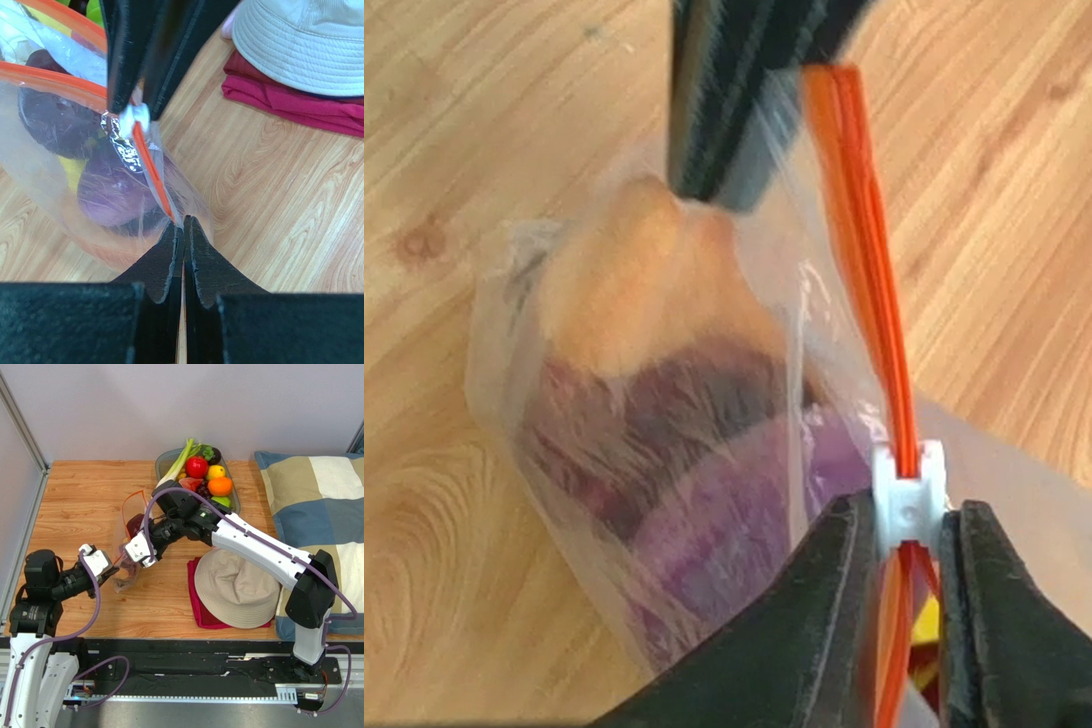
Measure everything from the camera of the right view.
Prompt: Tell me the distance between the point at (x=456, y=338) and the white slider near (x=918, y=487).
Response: 0.241 meters

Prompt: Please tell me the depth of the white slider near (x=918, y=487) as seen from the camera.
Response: 0.138 meters

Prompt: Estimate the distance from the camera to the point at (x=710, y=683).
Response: 0.088 meters

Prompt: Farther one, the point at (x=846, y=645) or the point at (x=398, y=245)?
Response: the point at (x=398, y=245)

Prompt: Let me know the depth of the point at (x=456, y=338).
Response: 0.355 meters

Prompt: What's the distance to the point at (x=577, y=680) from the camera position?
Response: 0.366 meters

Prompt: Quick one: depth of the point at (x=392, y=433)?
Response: 0.345 meters

